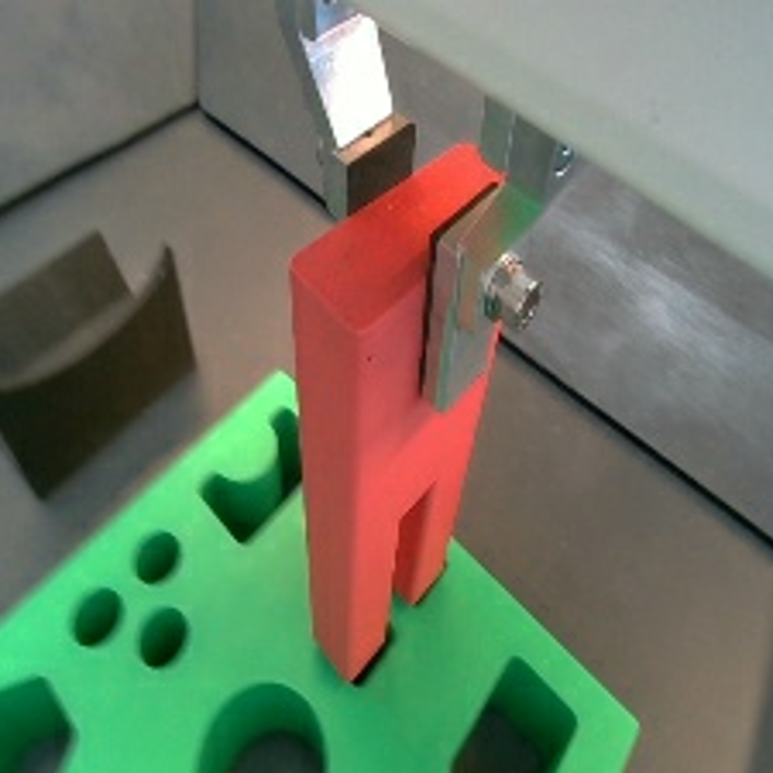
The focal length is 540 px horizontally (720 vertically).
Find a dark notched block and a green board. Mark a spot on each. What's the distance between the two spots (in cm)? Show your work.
Dark notched block: pixel (70, 334), depth ≈ 38.4 cm
Green board: pixel (152, 668), depth ≈ 24.9 cm
Offset in the image plane ≈ 17.9 cm
Depth offset = 38.4 - 24.9 = 13.5 cm
Straight-line distance = sqrt(offset in the image plane^2 + depth offset^2) = sqrt(17.9^2 + 13.5^2) = 22.4 cm
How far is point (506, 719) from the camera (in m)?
0.276
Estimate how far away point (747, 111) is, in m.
0.056
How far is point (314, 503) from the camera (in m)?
0.165
